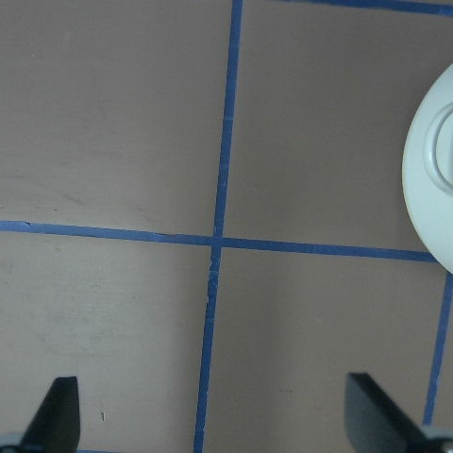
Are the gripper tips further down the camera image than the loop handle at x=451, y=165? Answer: yes
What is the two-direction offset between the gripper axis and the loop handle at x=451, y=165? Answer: 19.1 cm right, 8.6 cm up
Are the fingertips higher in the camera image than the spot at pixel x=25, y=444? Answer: yes
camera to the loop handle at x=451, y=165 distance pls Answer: 32.0 cm
